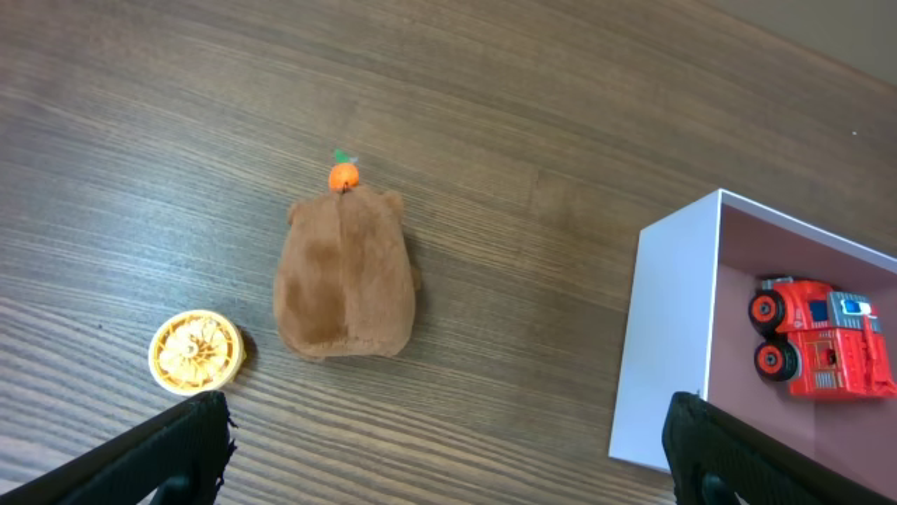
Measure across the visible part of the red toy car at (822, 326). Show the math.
True size ≈ 9.1 cm
Edges: (822, 282), (822, 397)
Size in pixels = 397 - 282 = 115 px
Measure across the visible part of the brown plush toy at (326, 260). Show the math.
True size ≈ 7.3 cm
Edges: (281, 260), (408, 260)
Size in pixels = 408 - 281 = 127 px
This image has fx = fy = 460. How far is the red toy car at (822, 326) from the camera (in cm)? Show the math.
Depth = focal length · true size / size in pixels = 460 · 9.1 / 115 = 36.4 cm
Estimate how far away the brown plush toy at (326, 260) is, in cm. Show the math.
Depth = focal length · true size / size in pixels = 460 · 7.3 / 127 = 26.4 cm
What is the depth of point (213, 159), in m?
0.33
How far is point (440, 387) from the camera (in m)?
0.32
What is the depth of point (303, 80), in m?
0.37
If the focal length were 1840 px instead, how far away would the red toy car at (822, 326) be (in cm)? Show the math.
Depth = focal length · true size / size in pixels = 1840 · 9.1 / 115 = 145.6 cm
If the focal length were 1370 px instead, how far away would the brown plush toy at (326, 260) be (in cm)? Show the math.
Depth = focal length · true size / size in pixels = 1370 · 7.3 / 127 = 78.7 cm
